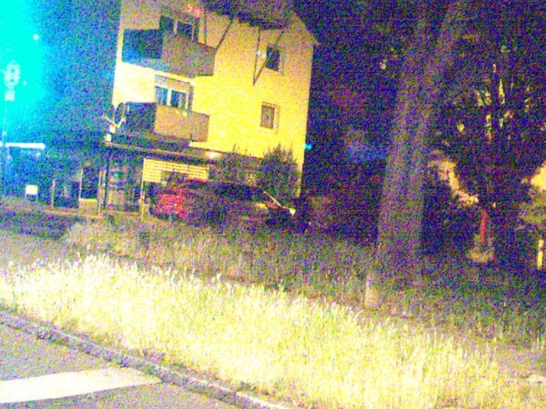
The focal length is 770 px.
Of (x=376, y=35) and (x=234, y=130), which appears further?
(x=234, y=130)

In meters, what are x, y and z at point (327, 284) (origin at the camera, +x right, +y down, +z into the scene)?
(0.78, 1.08, 10.94)

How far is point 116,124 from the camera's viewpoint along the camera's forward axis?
102 feet

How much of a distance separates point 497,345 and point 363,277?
11.8ft

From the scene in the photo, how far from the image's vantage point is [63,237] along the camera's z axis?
14.8 metres

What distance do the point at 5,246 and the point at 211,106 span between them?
22114 mm

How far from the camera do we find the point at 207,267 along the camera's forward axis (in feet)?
40.0

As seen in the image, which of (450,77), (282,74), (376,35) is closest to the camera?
(450,77)

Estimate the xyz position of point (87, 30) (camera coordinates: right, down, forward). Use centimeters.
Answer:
(-702, -660, 3284)

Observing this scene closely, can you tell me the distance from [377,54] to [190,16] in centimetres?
1305

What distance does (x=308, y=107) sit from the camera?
1540 inches

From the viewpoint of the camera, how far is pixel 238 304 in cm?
819

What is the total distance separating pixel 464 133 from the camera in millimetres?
23715

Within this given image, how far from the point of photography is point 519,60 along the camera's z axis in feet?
63.3

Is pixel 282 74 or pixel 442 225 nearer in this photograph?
pixel 442 225

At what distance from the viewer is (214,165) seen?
3530 centimetres

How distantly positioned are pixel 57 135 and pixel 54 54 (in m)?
3.53

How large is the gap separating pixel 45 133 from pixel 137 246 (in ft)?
71.5

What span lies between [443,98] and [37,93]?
85.6 ft

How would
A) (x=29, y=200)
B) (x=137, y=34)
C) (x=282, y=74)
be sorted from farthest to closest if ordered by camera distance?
1. (x=282, y=74)
2. (x=137, y=34)
3. (x=29, y=200)

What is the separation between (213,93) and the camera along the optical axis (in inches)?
1369

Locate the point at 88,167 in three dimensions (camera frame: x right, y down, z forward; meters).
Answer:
(-7.12, -1.45, 33.39)

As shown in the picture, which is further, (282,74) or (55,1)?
(282,74)
